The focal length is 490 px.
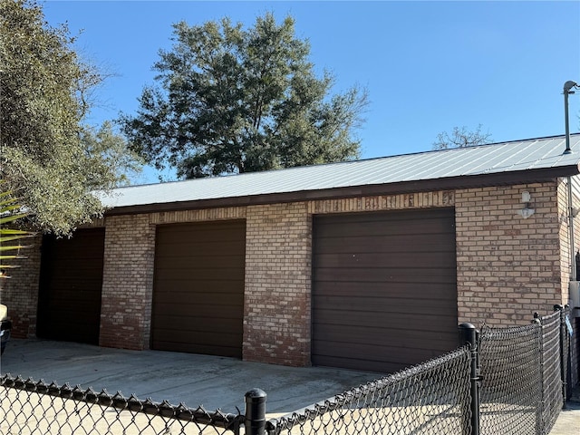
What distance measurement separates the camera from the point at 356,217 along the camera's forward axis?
8.24 meters

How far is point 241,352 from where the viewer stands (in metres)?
9.20

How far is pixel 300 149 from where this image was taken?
25625 millimetres

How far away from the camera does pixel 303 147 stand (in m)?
25.5

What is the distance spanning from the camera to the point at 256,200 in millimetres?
8508

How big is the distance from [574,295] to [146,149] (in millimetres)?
24999

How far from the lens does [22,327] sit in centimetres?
1241

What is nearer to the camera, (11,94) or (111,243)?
(11,94)

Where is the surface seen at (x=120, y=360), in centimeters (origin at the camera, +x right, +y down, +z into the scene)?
(-313, 264, 909)

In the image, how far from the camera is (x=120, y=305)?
10672 mm

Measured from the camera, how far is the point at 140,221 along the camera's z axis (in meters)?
10.6

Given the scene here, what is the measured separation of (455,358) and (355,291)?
5.22 metres

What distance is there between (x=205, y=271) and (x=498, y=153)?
5913mm

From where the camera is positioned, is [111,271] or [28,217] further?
[111,271]

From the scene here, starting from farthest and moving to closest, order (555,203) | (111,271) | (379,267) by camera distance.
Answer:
(111,271)
(379,267)
(555,203)

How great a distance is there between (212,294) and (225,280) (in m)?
0.43

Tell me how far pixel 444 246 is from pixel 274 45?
23.2m

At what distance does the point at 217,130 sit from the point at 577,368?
2199 cm

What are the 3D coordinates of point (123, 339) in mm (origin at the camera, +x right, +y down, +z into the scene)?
(-3556, 2606, 10500)

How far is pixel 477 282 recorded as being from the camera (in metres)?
6.81

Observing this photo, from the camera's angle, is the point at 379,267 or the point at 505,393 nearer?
the point at 505,393

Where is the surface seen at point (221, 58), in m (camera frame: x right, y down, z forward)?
(-3.88, -9.02, 27.86)

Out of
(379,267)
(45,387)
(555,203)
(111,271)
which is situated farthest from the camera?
(111,271)
